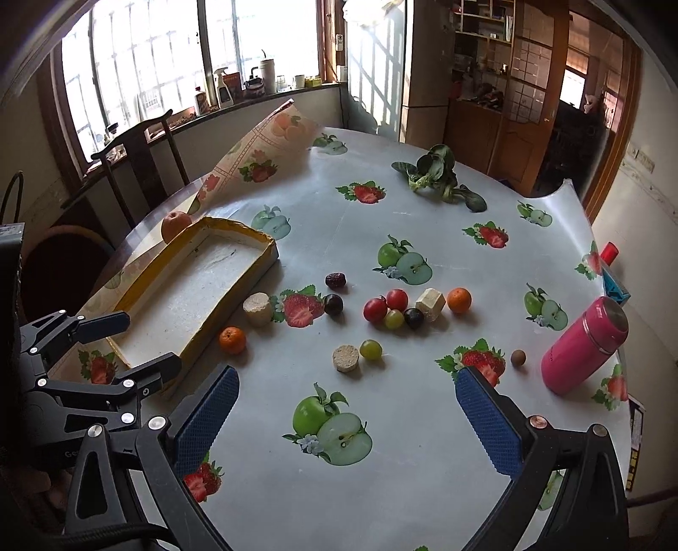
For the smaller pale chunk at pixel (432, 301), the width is 1.4 inches.
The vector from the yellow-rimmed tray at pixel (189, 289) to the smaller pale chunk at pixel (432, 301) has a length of 14.9 inches.
